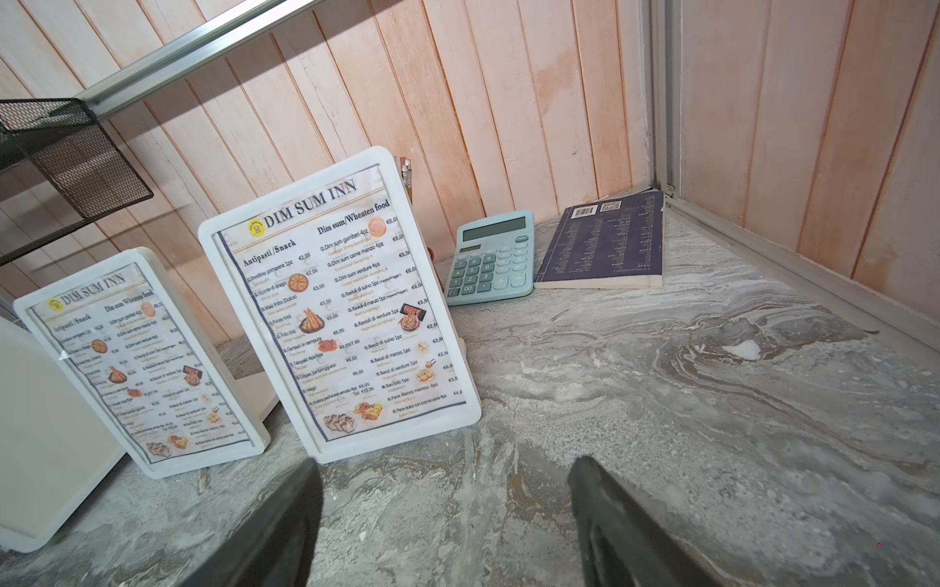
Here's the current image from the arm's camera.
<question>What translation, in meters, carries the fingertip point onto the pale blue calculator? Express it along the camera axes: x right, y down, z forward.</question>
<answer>(0.059, -0.095, 0.364)</answer>
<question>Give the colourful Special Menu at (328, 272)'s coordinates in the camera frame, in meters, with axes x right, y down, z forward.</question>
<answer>(-0.102, -0.013, 0.273)</answer>
